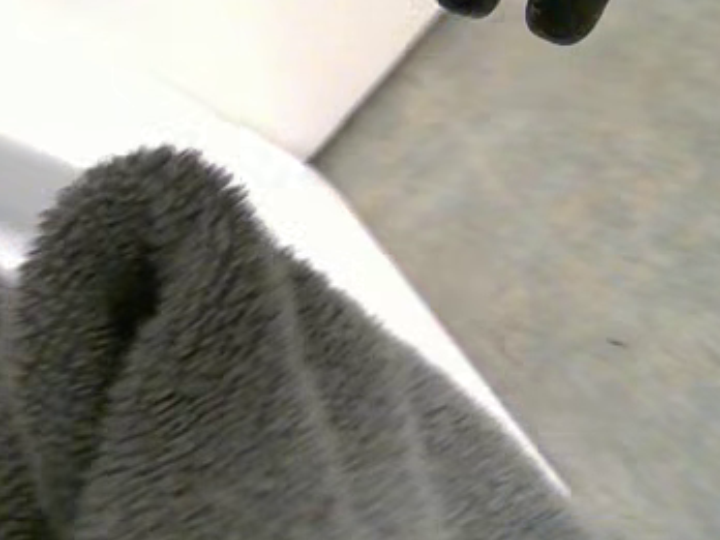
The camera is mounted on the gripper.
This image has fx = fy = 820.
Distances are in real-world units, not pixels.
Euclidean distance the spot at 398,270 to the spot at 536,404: 7.3 inches.
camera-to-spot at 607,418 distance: 25.7 inches.
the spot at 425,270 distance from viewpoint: 30.6 inches.
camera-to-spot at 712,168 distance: 25.8 inches.
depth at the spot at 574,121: 28.7 inches.
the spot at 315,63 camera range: 31.0 inches.
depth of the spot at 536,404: 27.0 inches.
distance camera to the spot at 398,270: 31.3 inches.
